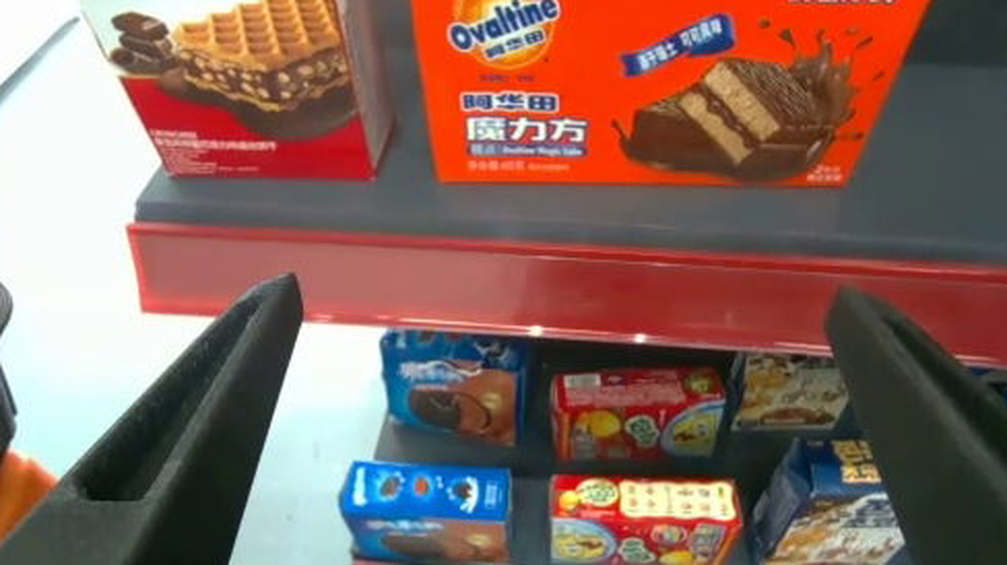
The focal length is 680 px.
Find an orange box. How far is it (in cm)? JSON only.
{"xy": [675, 67], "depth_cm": 22.3}
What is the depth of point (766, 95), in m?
0.226
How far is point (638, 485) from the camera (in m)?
0.491
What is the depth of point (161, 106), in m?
0.242
